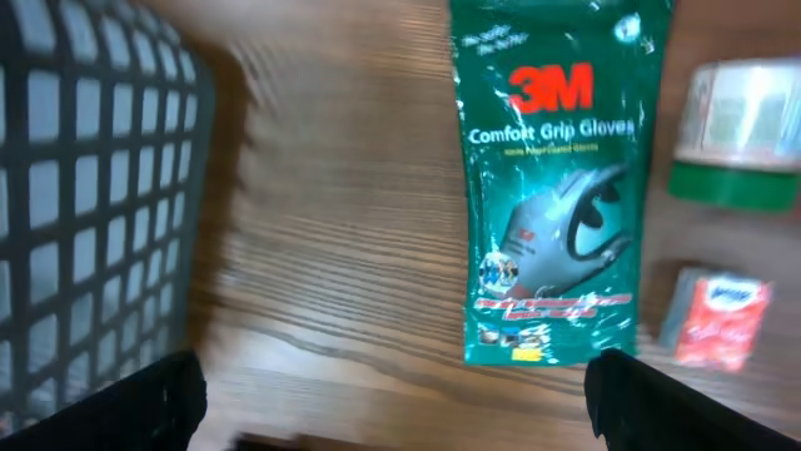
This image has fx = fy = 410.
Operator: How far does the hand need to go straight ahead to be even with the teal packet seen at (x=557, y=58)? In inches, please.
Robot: 8.8 in
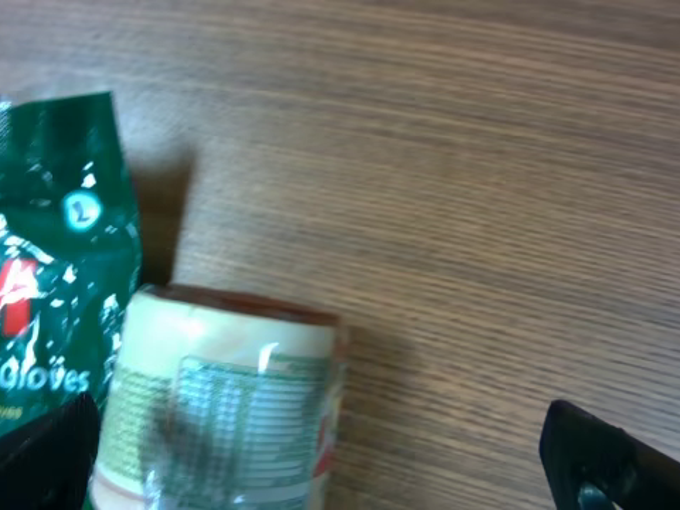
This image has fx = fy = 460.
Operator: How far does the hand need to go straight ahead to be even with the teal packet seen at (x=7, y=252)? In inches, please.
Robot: 3.4 in
